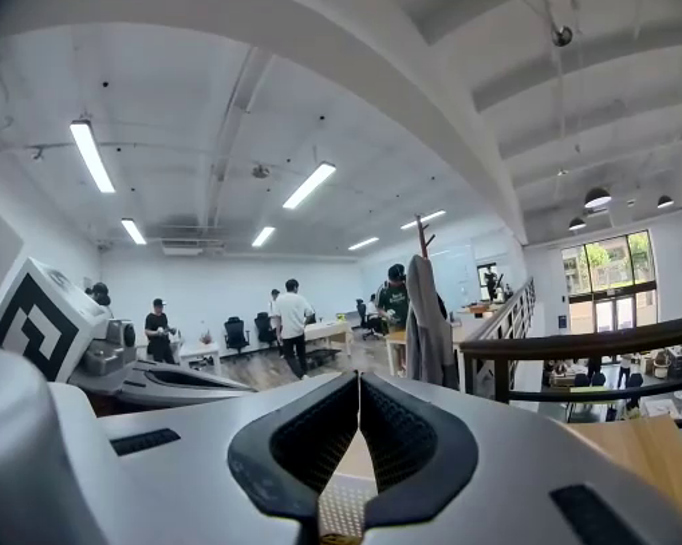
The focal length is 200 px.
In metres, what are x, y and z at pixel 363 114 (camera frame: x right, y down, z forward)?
(0.258, -2.064, 2.231)

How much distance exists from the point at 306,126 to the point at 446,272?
453.6 cm

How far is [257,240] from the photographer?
411.6cm

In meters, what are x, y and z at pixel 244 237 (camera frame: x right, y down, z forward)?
(-2.508, -0.894, 5.012)

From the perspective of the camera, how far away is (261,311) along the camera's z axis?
5.31m

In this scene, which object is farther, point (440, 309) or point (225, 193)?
point (225, 193)

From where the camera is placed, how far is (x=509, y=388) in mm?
574

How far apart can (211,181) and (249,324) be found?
11.976 feet

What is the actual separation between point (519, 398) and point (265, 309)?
5.57 m

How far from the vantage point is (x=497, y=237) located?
428.0 cm

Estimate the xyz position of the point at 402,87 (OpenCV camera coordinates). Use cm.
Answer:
(24.6, -79.8, 66.2)

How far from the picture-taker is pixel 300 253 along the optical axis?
575.9cm

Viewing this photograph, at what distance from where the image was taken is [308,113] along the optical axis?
2131 millimetres

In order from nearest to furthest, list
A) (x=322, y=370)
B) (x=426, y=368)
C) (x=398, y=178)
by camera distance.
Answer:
(x=426, y=368), (x=322, y=370), (x=398, y=178)

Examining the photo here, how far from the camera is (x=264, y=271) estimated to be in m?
5.52

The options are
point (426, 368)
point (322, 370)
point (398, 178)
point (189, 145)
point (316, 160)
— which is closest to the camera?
point (426, 368)

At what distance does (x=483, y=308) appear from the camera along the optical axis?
2.63 m

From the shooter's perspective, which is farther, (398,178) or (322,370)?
(398,178)

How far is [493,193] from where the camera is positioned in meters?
1.69

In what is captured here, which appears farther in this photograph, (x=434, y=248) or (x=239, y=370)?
(x=434, y=248)

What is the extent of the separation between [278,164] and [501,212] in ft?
11.36

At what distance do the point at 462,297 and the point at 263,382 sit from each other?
4.72m

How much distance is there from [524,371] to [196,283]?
6.46 m
